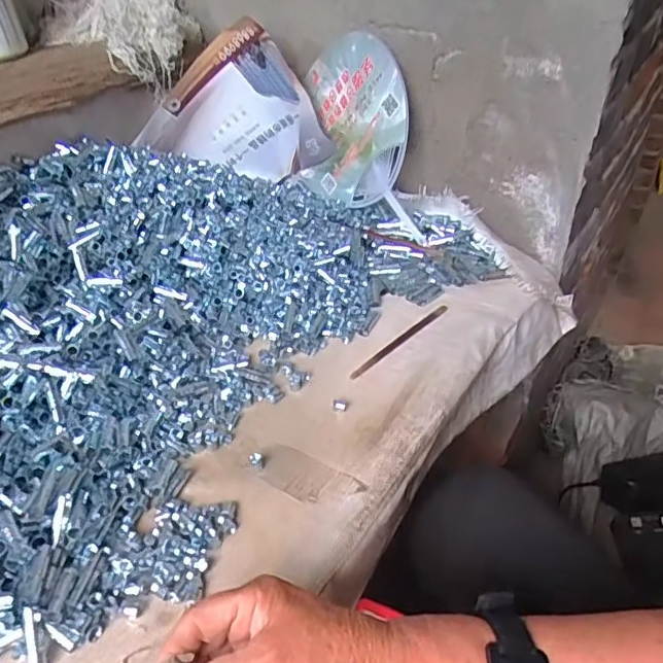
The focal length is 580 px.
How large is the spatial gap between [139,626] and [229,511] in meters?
0.101

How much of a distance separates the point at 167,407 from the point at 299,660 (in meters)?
0.299

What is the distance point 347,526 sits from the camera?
450 mm

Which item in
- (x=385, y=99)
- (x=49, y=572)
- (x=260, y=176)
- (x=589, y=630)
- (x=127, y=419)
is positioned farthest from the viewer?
(x=260, y=176)

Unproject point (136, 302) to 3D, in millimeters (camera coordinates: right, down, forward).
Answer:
(-218, -33, 651)

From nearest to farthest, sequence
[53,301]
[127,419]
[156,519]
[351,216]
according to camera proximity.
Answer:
1. [156,519]
2. [127,419]
3. [53,301]
4. [351,216]

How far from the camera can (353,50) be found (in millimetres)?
722

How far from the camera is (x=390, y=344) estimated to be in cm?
62.3

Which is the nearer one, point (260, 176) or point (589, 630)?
point (589, 630)

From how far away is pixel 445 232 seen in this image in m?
0.776

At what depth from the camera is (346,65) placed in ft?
2.428

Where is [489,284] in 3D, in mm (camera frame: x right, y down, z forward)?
(191, -57, 705)

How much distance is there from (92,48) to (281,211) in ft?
1.065

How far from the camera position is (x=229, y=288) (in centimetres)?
68.2

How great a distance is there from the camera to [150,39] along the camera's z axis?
77.8 cm

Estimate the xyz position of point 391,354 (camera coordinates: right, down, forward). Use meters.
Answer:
(0.063, 0.024, 0.613)

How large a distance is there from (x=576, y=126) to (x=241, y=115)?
0.451 meters

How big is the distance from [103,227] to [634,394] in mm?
727

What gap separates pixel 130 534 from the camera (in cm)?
45.3

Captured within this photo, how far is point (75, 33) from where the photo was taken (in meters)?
0.776

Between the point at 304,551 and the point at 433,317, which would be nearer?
the point at 304,551

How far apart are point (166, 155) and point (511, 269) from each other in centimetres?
46.2

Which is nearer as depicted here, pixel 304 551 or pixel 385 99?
pixel 304 551
